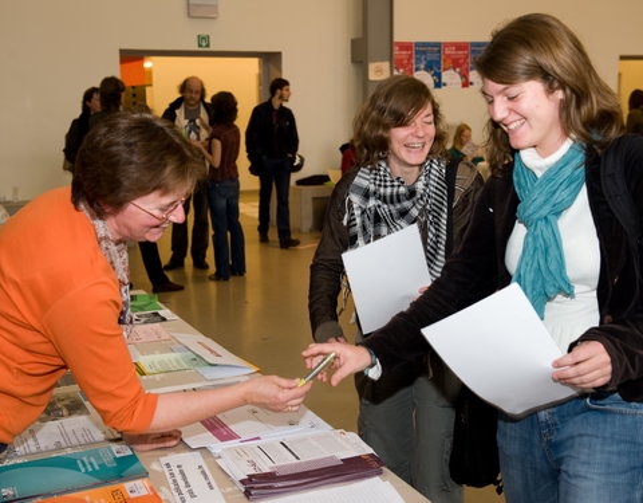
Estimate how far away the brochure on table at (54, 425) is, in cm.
192.5
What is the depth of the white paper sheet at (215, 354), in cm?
243.8
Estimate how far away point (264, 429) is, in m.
1.918
